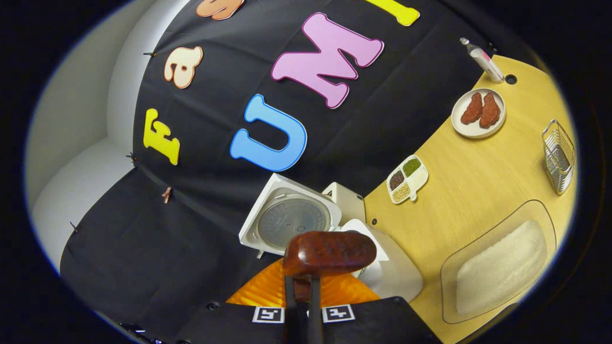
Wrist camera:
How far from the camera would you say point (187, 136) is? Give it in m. Estimated at 0.804 m.
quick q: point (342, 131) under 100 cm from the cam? yes
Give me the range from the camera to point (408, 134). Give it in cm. I'd say 66.4 cm.
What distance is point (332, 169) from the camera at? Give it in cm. Close to 81.7 cm.
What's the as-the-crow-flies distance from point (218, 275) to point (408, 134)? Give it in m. Around 1.303 m, point to point.
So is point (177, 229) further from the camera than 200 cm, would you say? no
